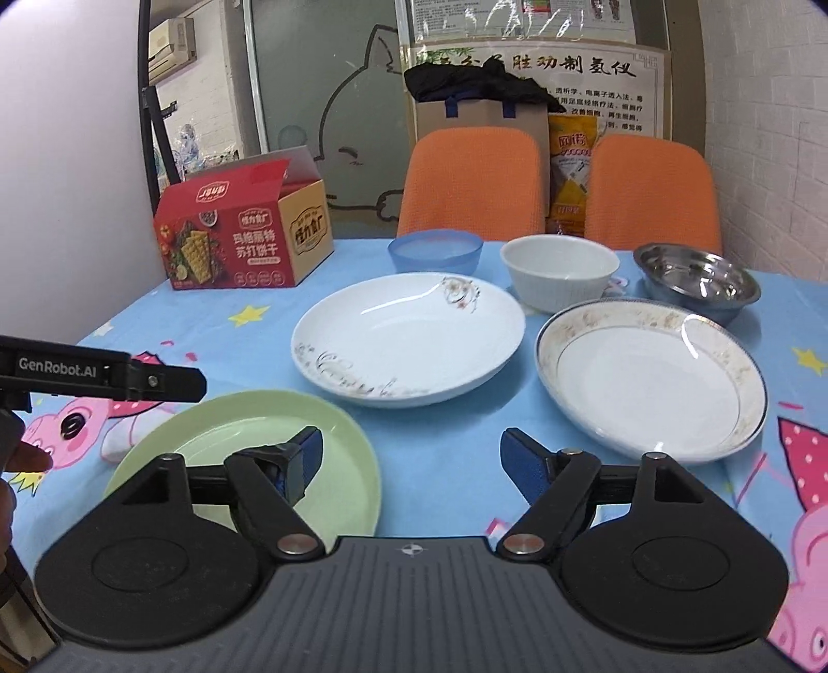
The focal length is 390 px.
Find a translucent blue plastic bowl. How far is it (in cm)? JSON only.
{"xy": [432, 248], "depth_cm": 43.9}
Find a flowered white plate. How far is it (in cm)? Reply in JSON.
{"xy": [403, 339], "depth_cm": 32.0}
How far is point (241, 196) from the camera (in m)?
0.400
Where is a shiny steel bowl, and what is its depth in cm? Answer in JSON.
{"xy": [699, 281], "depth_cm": 32.3}
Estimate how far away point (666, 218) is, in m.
0.744
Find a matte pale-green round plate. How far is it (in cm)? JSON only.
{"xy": [340, 503], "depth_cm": 19.0}
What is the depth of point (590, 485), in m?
0.074
